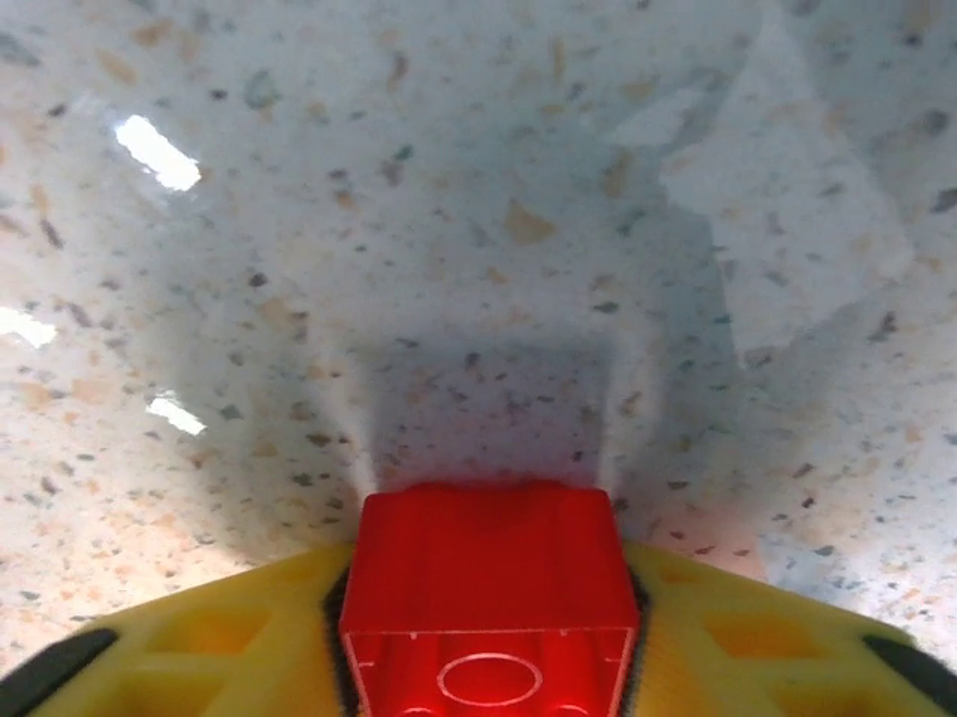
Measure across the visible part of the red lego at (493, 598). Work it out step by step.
Actual span ≈ 3.3 cm
Endpoints: (344, 598), (634, 598)
Apparent span = 634 − 344 = 290 px
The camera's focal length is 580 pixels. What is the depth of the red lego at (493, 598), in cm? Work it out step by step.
Depth = focal length × actual span ÷ apparent span = 580 × 3.3 ÷ 290 = 6.6 cm
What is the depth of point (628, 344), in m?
0.068
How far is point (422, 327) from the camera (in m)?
0.067
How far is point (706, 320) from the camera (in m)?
0.067
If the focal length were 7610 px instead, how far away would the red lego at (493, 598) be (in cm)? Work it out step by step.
Depth = focal length × actual span ÷ apparent span = 7610 × 3.3 ÷ 290 = 86.6 cm
